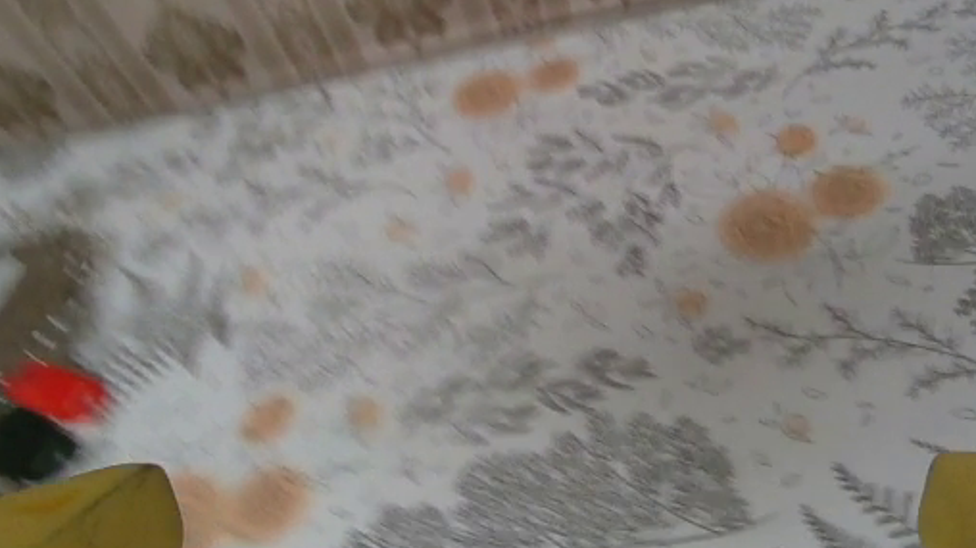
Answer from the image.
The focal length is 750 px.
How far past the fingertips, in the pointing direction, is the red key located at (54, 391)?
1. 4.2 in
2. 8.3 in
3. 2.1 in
2
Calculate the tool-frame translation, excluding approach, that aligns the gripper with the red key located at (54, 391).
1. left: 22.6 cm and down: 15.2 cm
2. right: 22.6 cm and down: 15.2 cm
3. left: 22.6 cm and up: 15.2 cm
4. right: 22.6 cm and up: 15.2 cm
1
